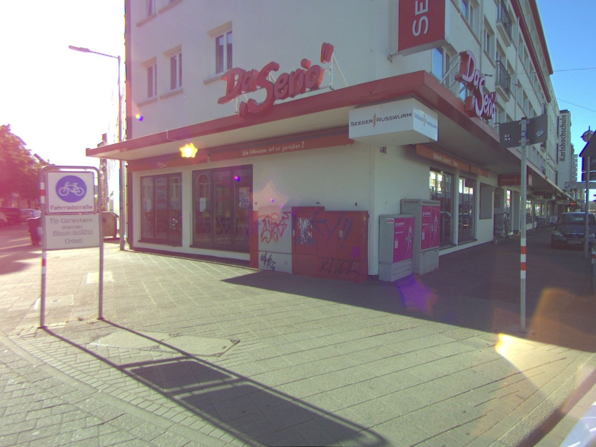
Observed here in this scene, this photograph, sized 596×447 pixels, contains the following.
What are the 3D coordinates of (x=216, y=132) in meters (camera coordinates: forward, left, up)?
(9.33, 2.04, 2.19)

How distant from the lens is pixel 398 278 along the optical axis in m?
7.92

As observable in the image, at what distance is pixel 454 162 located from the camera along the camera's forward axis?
1076 centimetres

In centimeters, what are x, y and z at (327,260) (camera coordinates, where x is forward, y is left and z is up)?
(823, -65, -79)

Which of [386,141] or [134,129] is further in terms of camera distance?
[134,129]

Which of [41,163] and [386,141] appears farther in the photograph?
[41,163]

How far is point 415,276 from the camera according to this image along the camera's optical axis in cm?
801

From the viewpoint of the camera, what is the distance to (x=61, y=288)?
7.49 metres

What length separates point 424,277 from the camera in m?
8.01

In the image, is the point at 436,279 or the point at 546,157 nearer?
the point at 436,279

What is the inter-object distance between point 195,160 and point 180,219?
238cm

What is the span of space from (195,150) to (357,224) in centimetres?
603

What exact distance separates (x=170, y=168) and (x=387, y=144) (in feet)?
25.3

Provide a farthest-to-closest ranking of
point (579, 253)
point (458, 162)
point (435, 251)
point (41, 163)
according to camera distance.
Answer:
1. point (41, 163)
2. point (579, 253)
3. point (458, 162)
4. point (435, 251)

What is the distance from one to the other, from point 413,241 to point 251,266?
163 inches

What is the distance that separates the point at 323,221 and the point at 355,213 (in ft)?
2.75

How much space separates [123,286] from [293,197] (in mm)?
4219

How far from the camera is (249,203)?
10358mm

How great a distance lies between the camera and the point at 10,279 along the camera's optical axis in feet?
28.4

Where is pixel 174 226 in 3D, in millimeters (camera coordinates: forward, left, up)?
(15193, 5017, -128)

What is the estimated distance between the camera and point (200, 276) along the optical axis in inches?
334

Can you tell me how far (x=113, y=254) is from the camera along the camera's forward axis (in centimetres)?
1265

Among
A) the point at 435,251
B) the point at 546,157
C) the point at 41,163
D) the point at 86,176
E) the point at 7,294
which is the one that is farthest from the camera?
the point at 41,163
